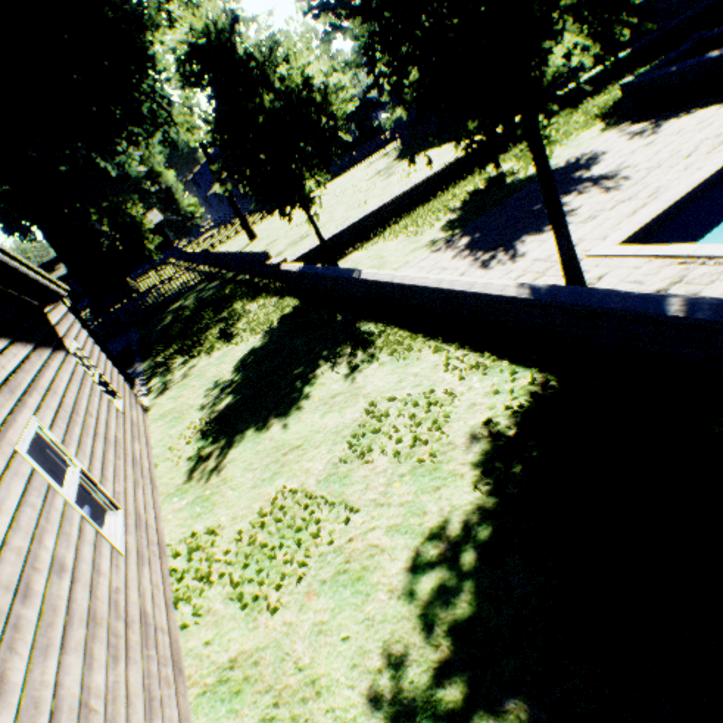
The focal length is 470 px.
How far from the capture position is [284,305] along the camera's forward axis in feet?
47.9

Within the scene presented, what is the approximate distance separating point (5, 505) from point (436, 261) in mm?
9994

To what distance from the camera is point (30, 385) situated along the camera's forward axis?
18.7 ft

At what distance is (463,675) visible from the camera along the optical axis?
3.45 metres

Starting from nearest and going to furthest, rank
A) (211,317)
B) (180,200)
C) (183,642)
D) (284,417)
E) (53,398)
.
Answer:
(183,642)
(53,398)
(284,417)
(211,317)
(180,200)

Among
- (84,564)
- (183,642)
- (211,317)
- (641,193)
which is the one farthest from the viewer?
(211,317)

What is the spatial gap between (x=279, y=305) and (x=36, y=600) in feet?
39.6

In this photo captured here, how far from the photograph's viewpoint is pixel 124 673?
3.56 metres

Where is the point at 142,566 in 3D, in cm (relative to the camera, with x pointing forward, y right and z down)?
(524, -252, 235)

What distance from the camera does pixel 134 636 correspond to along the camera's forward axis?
13.4 ft

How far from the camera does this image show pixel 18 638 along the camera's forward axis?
2.78 meters

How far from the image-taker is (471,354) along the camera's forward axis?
23.8ft

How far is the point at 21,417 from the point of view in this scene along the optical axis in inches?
191

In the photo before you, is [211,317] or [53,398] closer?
[53,398]

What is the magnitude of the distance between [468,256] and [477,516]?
7.49 m

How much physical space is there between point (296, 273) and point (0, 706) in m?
13.1

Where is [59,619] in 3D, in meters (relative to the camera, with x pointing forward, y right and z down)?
(3.27, -2.18, 1.86)

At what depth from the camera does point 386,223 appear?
57.3 feet

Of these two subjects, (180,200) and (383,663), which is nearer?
(383,663)

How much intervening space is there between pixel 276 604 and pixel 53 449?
312 cm

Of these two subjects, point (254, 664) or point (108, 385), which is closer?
point (254, 664)

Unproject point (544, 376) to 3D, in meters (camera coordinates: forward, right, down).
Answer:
(6.04, 2.30, 0.19)

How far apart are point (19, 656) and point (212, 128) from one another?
39.5 feet
